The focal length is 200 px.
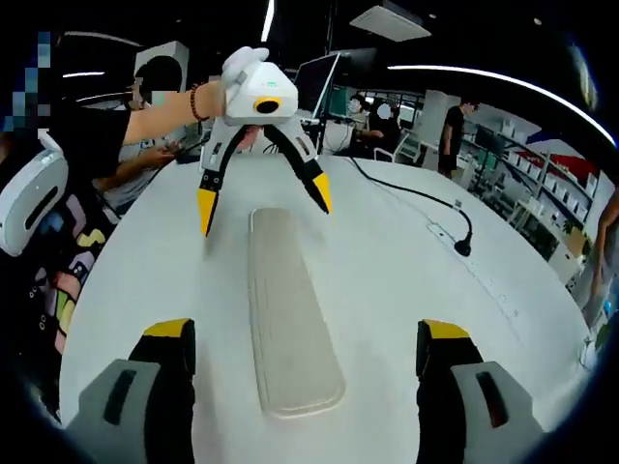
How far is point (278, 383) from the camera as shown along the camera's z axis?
0.380ft

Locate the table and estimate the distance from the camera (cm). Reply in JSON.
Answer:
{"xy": [387, 280], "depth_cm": 22.9}

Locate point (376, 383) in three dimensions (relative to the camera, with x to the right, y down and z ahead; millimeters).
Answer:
(57, 125, 127)

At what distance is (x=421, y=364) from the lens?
71 millimetres

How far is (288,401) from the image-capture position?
106mm

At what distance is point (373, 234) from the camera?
30.9 centimetres

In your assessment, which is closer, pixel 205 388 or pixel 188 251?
pixel 205 388

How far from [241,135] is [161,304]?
0.678 feet

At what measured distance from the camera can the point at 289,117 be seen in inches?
8.01

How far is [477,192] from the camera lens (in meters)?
2.694

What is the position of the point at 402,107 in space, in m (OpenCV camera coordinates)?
(2.668, -3.492, 4.519)

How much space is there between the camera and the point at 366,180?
1.719 ft

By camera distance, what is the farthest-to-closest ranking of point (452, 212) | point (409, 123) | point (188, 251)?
1. point (409, 123)
2. point (452, 212)
3. point (188, 251)

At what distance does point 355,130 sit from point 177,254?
2.152 metres

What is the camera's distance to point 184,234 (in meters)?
0.244

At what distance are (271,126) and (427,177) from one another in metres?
0.760

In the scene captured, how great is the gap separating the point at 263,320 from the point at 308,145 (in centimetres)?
20.5

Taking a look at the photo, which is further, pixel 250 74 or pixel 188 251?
pixel 188 251
